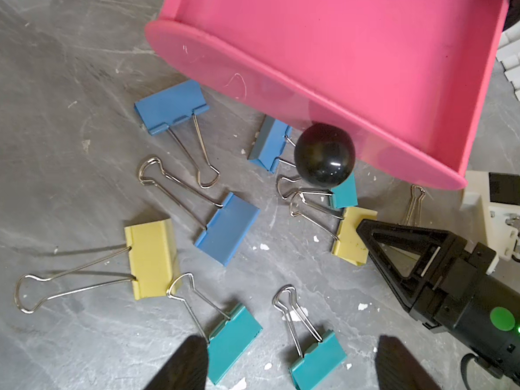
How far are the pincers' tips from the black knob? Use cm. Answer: ~8.0 centimeters
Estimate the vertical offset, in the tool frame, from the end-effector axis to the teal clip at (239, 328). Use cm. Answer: 11.2 centimeters down
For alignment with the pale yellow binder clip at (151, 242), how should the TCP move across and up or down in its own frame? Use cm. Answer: 9.8 centimeters to the left, then 4.2 centimeters down
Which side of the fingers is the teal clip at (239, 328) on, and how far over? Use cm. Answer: 3.8 centimeters to the left
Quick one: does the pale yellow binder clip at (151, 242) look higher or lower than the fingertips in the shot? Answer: higher
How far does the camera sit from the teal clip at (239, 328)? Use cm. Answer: ~23.4 centimeters
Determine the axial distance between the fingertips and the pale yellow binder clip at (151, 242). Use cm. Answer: ~11.1 centimeters
